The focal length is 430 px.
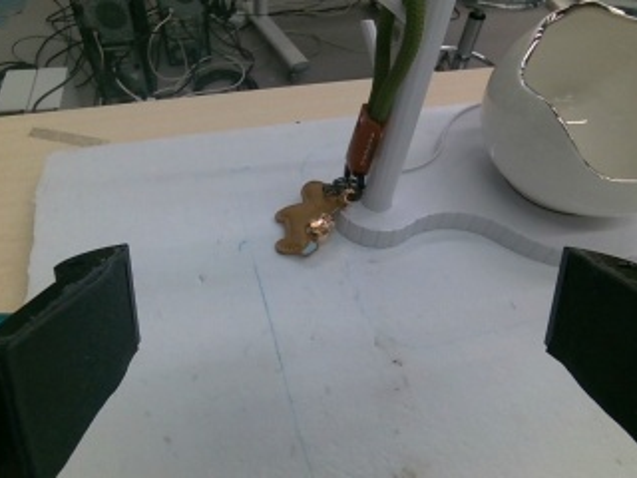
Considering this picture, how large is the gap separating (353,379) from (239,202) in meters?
0.140

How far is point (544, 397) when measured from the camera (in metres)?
0.229

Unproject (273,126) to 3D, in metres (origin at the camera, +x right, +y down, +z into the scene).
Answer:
(-0.037, -0.091, 0.348)

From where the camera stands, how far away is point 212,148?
1.066 ft

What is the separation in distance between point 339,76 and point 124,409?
5.097 ft

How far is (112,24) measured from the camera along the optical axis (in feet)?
3.999

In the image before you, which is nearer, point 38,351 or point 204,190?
point 38,351

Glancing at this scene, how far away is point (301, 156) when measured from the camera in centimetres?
32.8

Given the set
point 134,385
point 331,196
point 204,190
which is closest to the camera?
point 134,385

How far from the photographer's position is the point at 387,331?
244mm

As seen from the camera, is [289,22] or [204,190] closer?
[204,190]

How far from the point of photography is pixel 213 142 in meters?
0.329

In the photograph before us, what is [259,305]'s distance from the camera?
0.809 feet

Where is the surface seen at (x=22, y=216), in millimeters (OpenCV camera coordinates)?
(-208, -16, 292)

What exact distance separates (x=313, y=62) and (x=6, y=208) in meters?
1.499

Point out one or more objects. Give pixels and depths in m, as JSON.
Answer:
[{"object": "orange clasp", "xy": [365, 150], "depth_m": 0.235}]

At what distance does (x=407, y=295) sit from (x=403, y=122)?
10.0 centimetres

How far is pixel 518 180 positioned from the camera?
0.280 m
